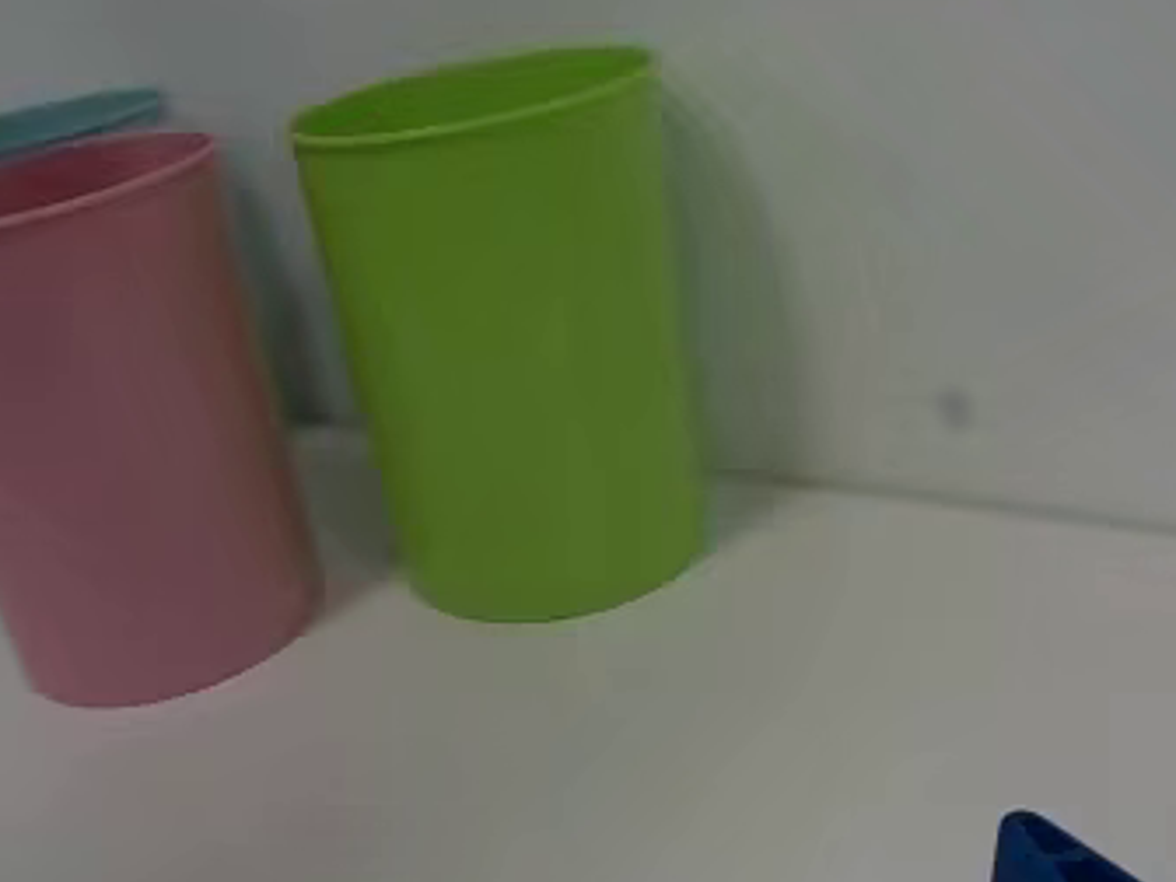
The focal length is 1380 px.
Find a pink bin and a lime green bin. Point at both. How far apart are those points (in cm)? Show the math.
Pink bin: at (92, 418), depth ~ 54.4 cm
Lime green bin: at (512, 330), depth ~ 52.9 cm
Gap across the image ~ 16.8 cm
Depth gap = 54.4 - 52.9 = 1.5 cm
Straight-line distance = sqrt(gap across the image**2 + depth gap**2) = sqrt(16.8**2 + 1.5**2) = 16.9 cm
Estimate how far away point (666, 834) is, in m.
0.46
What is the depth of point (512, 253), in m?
0.51
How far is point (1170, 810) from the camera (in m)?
0.42
